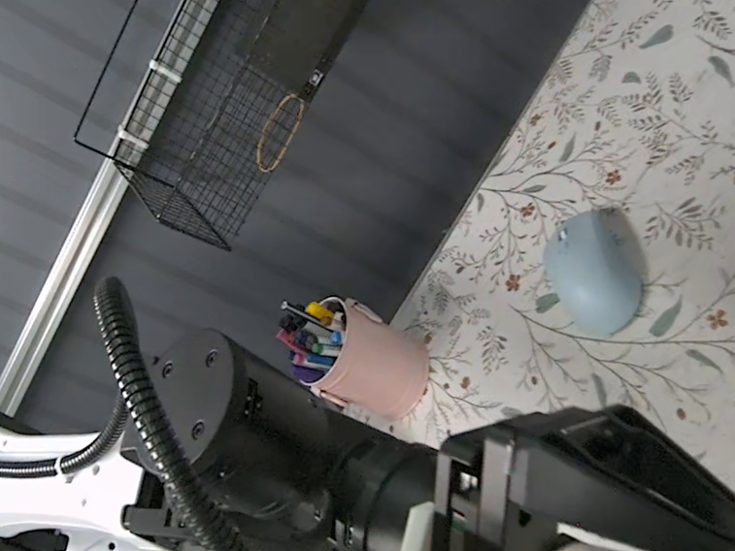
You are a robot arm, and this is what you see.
Which one's further back, point 8,263 or point 436,543?
=> point 8,263
distance point 604,321 and point 527,154
=> approx. 232 mm
For this image, determine the depth of point 77,317.
=> approx. 721 mm
Which is the closer of the two, point 594,261 or point 125,451?
=> point 125,451
